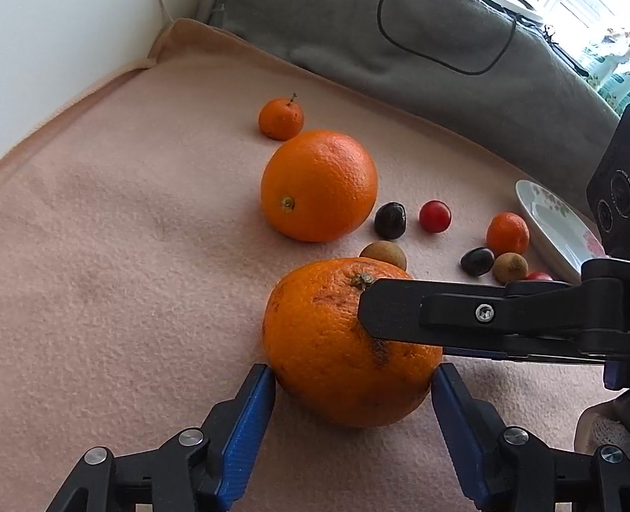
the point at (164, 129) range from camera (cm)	22.7
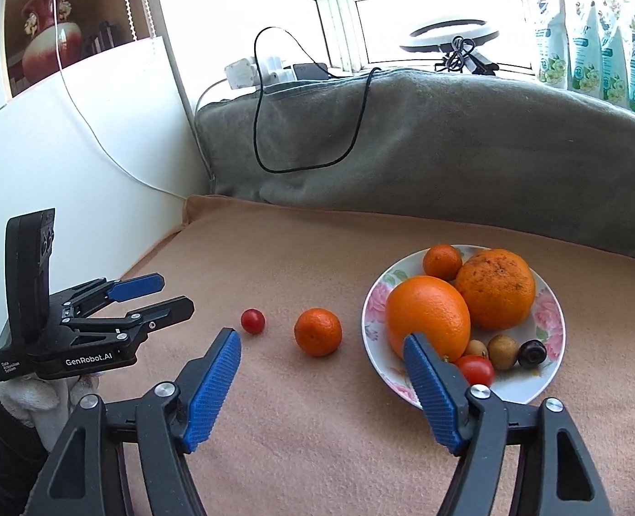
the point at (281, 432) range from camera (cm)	18.2
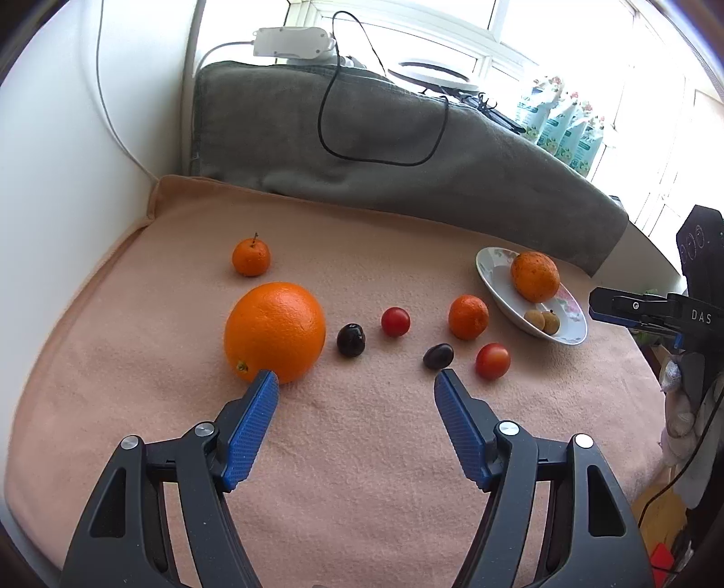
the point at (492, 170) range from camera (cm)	32.5
